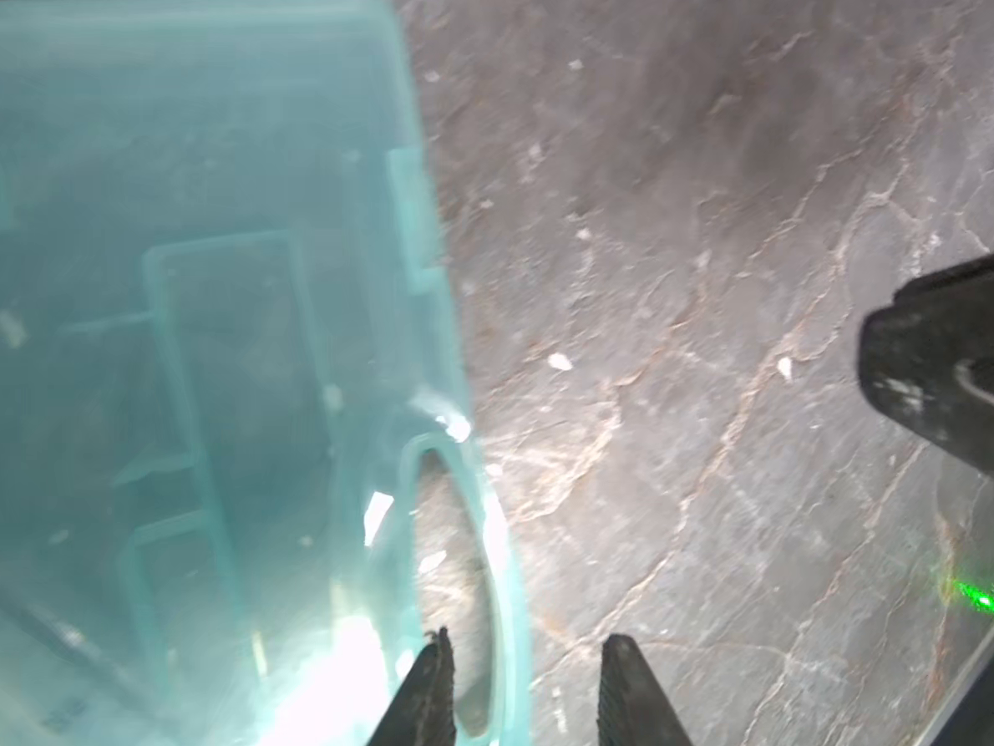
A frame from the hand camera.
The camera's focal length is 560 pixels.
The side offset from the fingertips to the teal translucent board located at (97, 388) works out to 8.7 cm to the left.
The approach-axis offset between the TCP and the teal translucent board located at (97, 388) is 3.6 cm.
